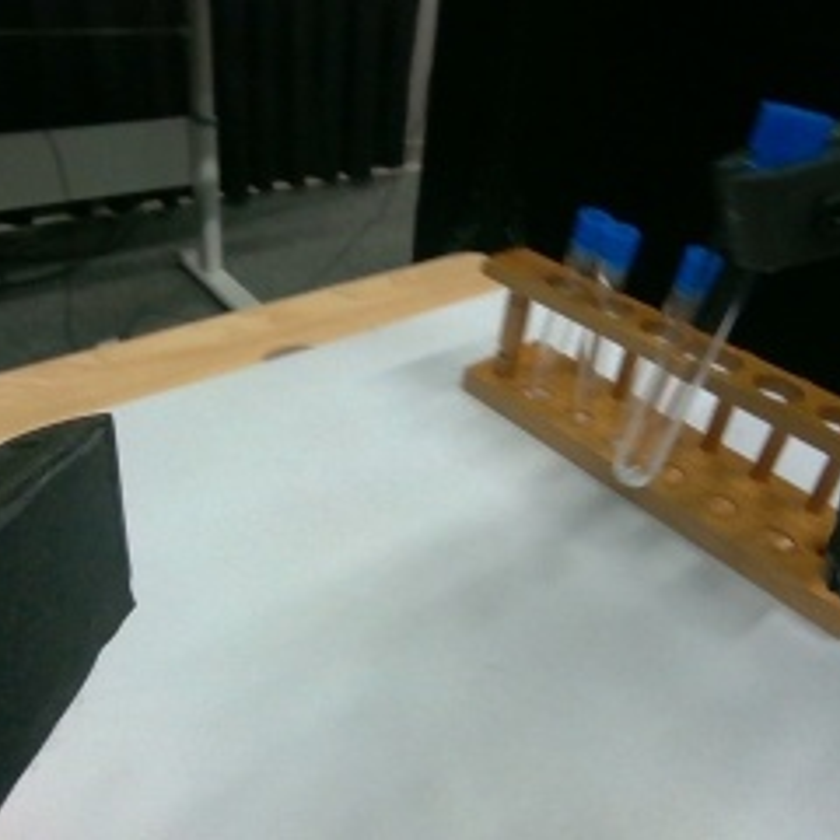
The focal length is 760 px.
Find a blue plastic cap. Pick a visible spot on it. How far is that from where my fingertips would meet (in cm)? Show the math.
Where the fingertips would meet: at (470, 471), depth ≈ 11.4 cm
Blue plastic cap: at (796, 131), depth ≈ 17.8 cm
Forward = object depth − fingertip depth = 17.8 − 11.4 = 6.4 cm
Right of the fingertips ≈ 8.2 cm
Down from the fingertips ≈ -7.6 cm
Distance = √(forward² + right² + down²) = √(6.4² + 8.2² + (-7.6)²) = 12.9 cm
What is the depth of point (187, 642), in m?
0.297
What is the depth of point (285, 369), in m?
0.465
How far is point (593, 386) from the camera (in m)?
0.454
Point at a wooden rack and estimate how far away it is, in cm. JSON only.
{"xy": [757, 519], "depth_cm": 36.8}
